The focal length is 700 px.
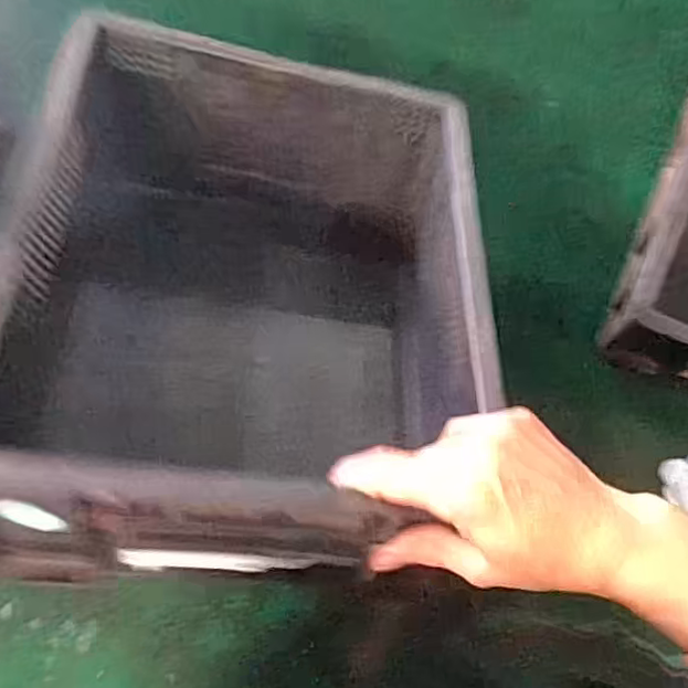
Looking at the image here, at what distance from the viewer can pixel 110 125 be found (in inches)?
19.46

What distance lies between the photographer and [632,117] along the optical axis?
2.093ft

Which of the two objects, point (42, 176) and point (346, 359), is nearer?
point (42, 176)

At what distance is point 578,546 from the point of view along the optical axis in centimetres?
27.4

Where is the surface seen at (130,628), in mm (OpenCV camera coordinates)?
(-166, 229, 551)

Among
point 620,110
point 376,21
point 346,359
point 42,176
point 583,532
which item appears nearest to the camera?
point 583,532

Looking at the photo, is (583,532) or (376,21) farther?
(376,21)

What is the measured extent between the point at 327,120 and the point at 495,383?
0.26 metres

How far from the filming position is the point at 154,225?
517 mm

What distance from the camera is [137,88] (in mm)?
498

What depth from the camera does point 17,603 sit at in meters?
0.57

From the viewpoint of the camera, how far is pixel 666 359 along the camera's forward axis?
545 mm

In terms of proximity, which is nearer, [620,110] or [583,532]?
[583,532]

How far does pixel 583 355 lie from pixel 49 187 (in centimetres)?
39.0

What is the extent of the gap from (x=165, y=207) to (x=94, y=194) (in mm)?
45

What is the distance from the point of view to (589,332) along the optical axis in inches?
22.27

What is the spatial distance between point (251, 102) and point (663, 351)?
0.36 m

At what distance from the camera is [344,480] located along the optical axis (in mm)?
304

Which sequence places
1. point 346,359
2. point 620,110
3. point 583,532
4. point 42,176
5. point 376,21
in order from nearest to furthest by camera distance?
1. point 583,532
2. point 42,176
3. point 346,359
4. point 620,110
5. point 376,21

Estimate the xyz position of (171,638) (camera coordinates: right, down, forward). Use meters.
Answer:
(-0.135, 0.239, 0.550)

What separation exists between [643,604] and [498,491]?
7.8 cm

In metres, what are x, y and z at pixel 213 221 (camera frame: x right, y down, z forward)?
(-0.086, -0.078, 0.534)

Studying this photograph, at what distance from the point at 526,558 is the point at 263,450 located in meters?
0.22
